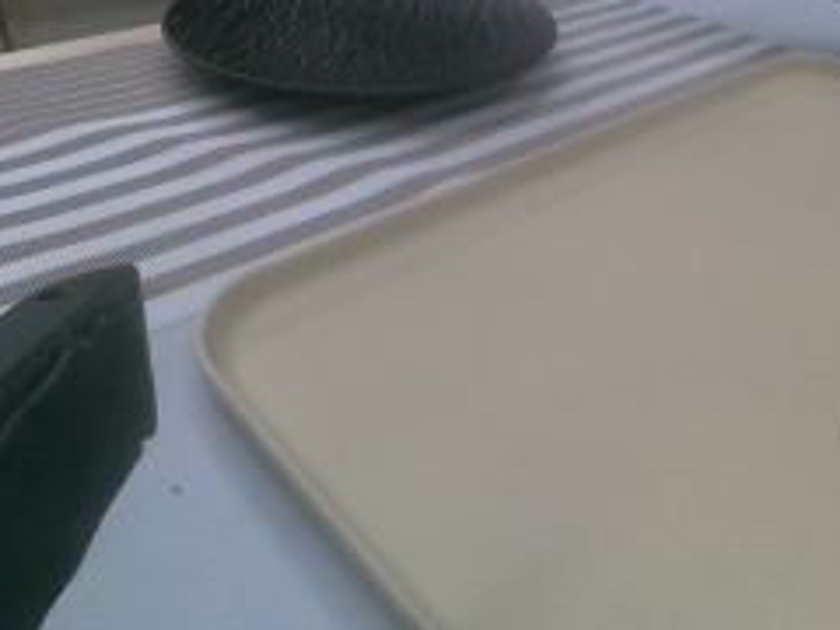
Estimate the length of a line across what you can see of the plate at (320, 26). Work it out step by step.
Physical size ≈ 20.2 cm
Edge pixels: (162, 28), (554, 28)
Size in the image = 554 - 162 = 392 px
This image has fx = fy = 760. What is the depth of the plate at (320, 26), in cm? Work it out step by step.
Distance from the camera = focal length × physical size / size in the image = 760 × 20.2 / 392 = 39.2 cm
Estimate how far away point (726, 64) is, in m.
0.432
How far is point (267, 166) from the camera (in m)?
0.309
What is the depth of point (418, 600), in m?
0.156
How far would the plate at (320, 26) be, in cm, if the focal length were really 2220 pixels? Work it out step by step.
Distance from the camera = focal length × physical size / size in the image = 2220 × 20.2 / 392 = 114.4 cm
